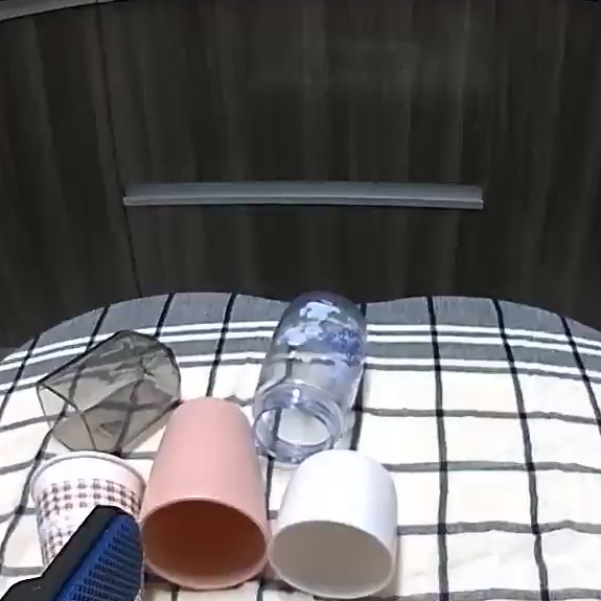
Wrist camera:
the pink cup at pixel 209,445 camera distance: 0.358m.
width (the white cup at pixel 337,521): 0.062m.
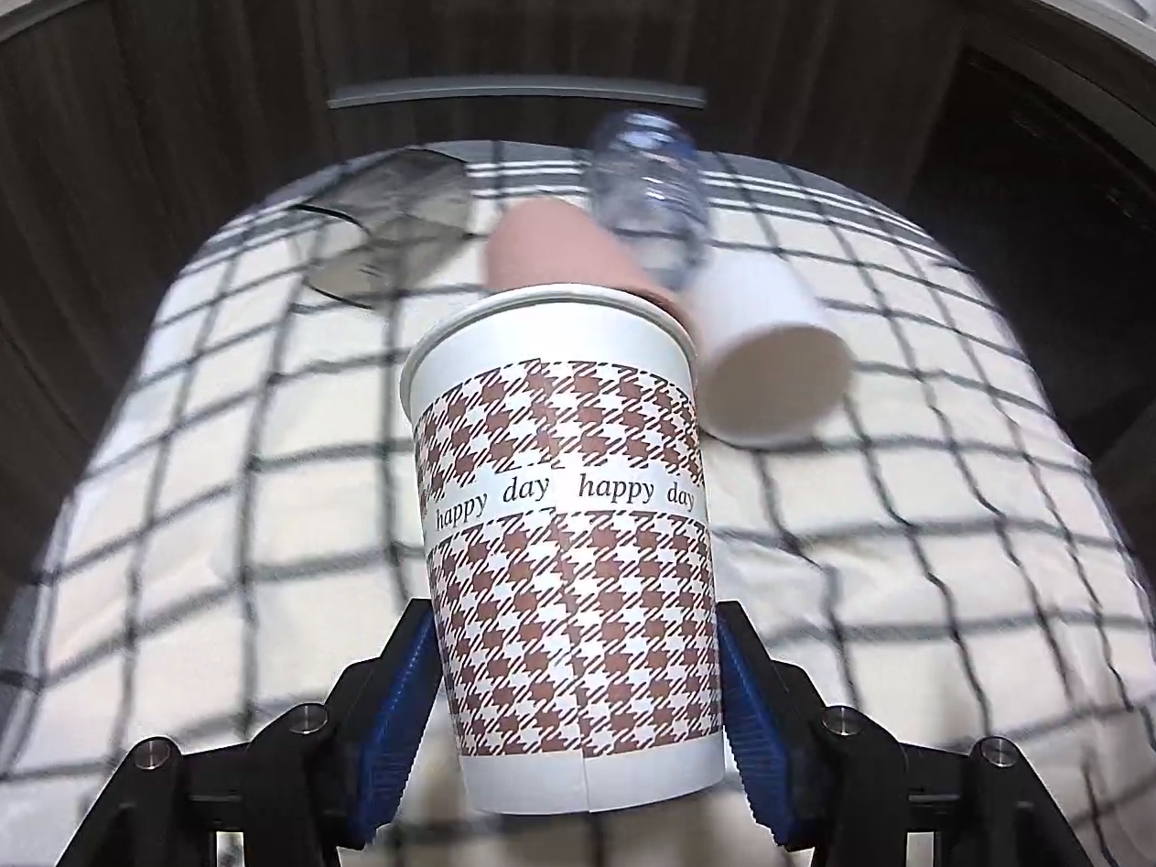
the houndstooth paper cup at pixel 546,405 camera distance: 0.097m.
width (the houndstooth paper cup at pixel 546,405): 0.053m.
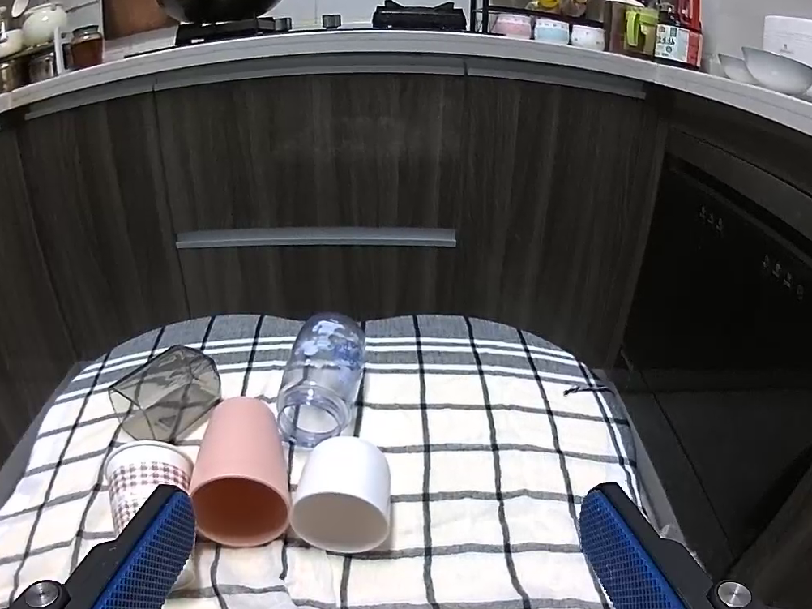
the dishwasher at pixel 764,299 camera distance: 0.564m.
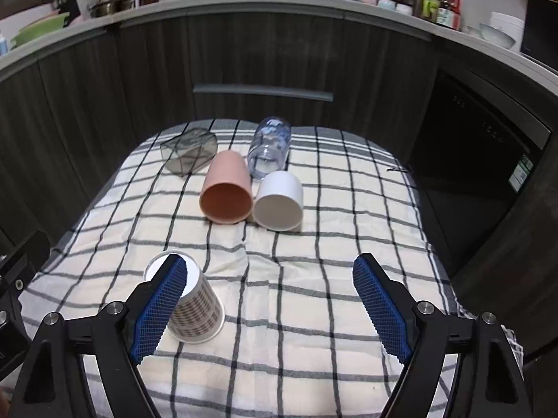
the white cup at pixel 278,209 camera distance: 0.330m.
